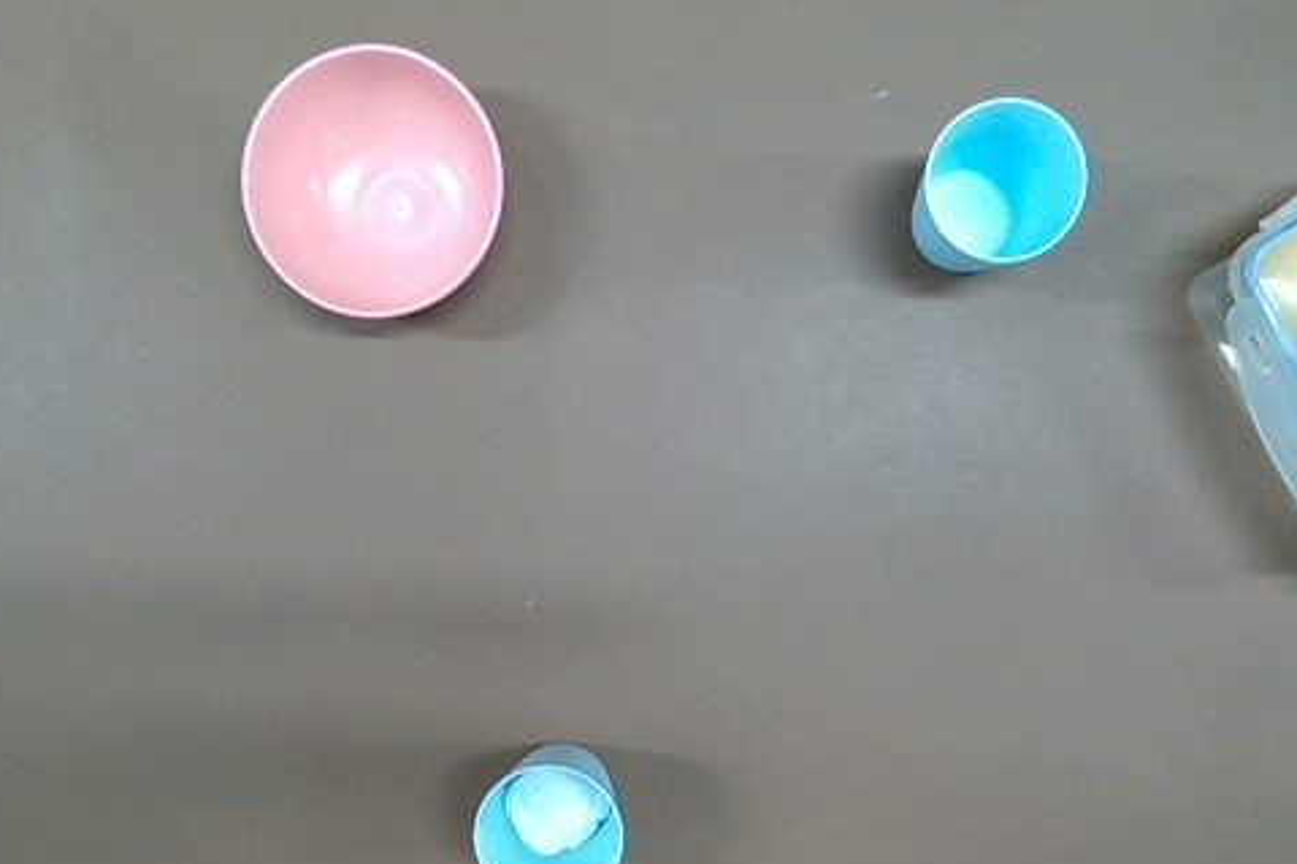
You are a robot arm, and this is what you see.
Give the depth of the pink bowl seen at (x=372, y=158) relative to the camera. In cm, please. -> Close to 56.2 centimeters.
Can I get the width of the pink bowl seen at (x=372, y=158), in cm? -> Somewhere near 13.3 centimeters.
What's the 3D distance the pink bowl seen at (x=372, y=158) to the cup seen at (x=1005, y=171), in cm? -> I get 33.9 centimeters.
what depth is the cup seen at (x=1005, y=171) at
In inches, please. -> Approximately 21.7 inches.
